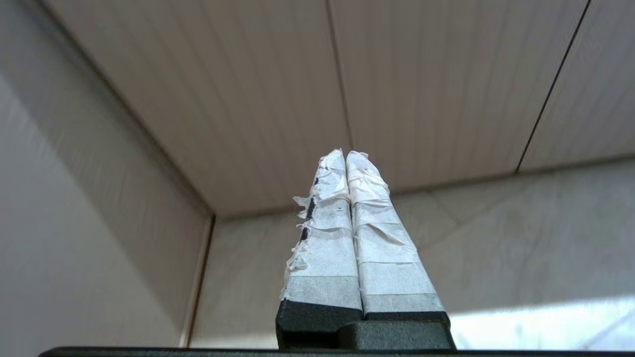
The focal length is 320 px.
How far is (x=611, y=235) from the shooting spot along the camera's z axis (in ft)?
2.48

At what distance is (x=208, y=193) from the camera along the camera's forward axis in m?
0.85

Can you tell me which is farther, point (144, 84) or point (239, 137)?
point (239, 137)

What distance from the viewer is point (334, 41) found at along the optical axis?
1.781 feet

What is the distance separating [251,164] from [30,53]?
43.0cm

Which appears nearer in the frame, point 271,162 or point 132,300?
point 132,300

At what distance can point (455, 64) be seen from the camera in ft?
1.95

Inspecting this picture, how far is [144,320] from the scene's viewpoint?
0.65 metres

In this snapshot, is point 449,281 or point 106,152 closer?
point 106,152

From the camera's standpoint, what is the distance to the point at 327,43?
1.786 ft

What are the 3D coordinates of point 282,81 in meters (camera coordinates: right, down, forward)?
(-0.062, -0.188, 0.598)

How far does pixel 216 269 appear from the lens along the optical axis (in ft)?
2.95

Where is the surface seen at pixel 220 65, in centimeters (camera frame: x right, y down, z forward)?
(-16.8, -20.4, 56.1)

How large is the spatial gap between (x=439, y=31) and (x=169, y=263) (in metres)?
0.75

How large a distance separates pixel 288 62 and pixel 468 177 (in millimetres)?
590

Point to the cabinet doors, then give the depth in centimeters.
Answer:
[277, 84], 60.3 centimeters

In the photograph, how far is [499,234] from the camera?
815 mm

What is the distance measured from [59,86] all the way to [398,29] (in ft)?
1.86
